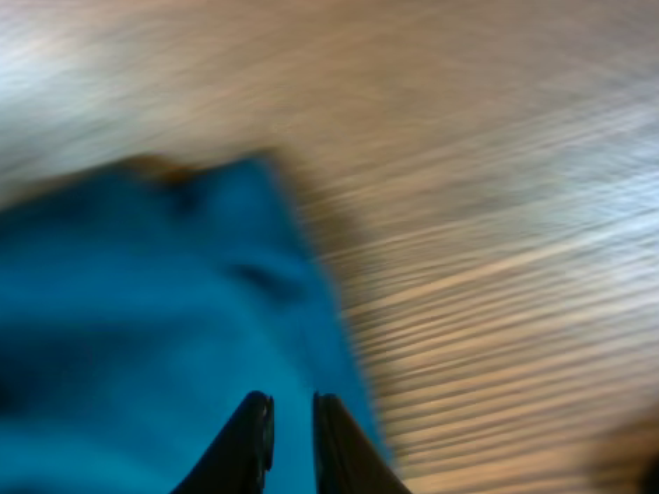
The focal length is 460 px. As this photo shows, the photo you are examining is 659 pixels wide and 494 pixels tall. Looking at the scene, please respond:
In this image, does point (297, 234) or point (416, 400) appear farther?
point (416, 400)

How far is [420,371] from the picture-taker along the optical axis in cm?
19.3

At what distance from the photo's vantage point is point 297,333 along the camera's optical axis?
7.04 inches

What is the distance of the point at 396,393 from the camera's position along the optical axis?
0.651 feet

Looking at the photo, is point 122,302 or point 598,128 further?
point 122,302

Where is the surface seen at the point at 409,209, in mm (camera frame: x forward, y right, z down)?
(159, 27, -13)

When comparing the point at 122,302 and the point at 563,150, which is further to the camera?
the point at 122,302

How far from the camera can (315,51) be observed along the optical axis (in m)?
0.135

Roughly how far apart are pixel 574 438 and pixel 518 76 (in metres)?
0.164

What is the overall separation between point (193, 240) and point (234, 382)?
0.213ft

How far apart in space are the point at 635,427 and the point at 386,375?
0.373 feet

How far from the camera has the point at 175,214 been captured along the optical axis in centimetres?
15.7

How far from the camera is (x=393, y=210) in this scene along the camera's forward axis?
6.27 inches

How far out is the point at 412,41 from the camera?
135 mm

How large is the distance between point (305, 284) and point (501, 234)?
7.2 centimetres

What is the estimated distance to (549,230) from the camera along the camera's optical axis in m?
0.164

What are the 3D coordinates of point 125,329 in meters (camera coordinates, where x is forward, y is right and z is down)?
(0.177, -0.083, 0.033)

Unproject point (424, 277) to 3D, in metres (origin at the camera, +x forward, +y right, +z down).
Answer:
(0.172, 0.035, 0.011)

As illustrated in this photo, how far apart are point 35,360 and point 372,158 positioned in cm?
16.1

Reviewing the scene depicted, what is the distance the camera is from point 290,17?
0.131 metres

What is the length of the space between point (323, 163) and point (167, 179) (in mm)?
54
